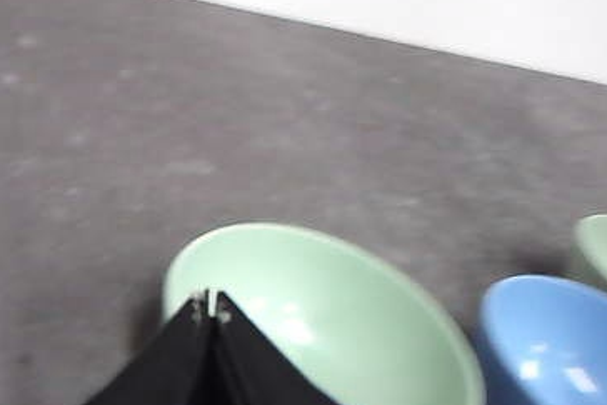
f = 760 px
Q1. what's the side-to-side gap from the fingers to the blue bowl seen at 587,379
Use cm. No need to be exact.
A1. 21 centimeters to the right

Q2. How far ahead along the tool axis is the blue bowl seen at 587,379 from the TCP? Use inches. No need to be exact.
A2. 9 inches

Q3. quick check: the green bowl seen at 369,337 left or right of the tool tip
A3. right

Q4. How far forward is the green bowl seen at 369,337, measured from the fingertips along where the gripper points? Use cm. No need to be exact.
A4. 20 centimeters

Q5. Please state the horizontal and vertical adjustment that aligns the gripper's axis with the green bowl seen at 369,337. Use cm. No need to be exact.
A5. 8 centimeters to the right, 14 centimeters down

